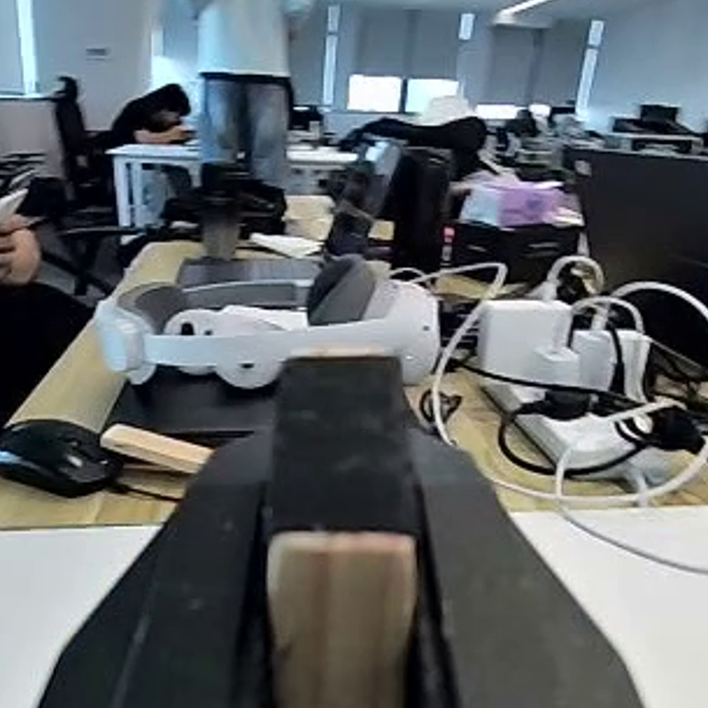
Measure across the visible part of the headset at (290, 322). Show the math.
True size ≈ 28.4 cm
Opposite edges: (96, 328), (436, 318)
Size in the image = √((436 - 96)² + (328 - 318)²) = 340 px
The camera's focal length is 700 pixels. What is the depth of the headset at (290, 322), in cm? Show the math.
Distance = focal length · true size / size in the image = 700 · 28.4 / 340 = 58.5 cm
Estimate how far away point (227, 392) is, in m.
0.633
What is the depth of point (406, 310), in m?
0.597
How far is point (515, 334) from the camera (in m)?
0.632
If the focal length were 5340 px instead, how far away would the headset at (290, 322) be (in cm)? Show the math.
Distance = focal length · true size / size in the image = 5340 · 28.4 / 340 = 446.0 cm
